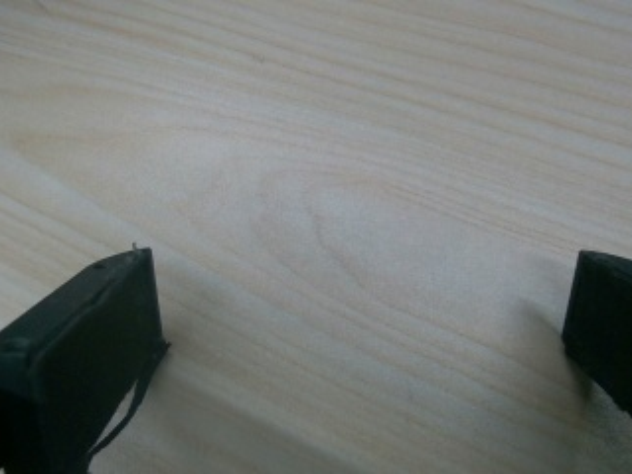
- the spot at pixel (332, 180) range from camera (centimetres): 11.7
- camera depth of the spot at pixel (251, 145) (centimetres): 12.3
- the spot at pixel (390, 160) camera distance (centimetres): 12.0
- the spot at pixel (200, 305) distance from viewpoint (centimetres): 10.2
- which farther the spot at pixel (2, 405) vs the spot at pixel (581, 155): spot at pixel (581, 155)
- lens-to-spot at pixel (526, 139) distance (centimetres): 12.3
